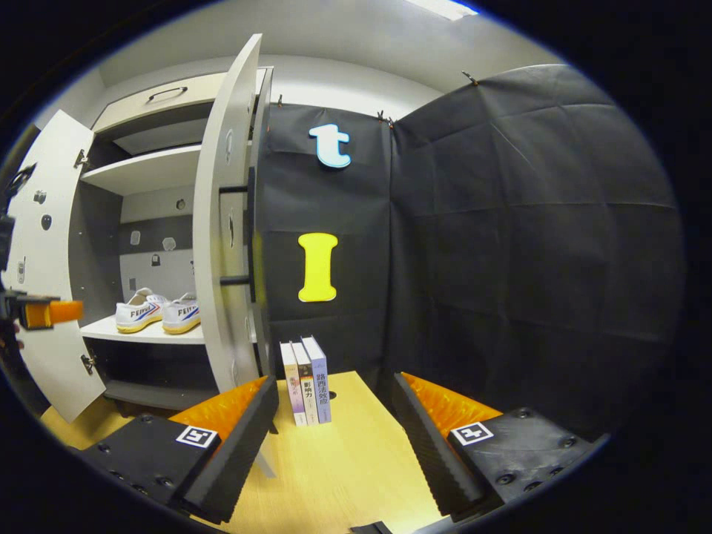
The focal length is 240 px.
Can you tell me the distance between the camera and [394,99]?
1.194m

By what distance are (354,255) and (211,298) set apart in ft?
2.845

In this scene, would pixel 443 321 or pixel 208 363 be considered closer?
pixel 208 363

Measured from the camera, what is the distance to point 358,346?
106.6cm

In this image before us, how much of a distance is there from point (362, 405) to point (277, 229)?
750mm

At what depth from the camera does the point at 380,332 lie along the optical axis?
113.4 cm

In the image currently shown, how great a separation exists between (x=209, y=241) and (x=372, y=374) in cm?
120.2

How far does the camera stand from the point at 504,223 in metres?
0.637

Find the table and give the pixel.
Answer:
(339, 460)

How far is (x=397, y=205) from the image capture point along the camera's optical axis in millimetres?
1087

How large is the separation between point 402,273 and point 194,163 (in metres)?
0.935

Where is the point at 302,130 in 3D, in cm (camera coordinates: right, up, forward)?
(-22.4, 71.4, 89.5)

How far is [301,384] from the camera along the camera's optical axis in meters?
0.497

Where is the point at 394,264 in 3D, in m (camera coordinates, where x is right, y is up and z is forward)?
(0.181, 0.014, 1.087)

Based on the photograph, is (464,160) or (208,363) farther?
(464,160)

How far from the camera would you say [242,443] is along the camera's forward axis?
0.207ft

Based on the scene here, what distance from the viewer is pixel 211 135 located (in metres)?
0.155

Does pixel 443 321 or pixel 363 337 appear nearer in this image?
pixel 443 321
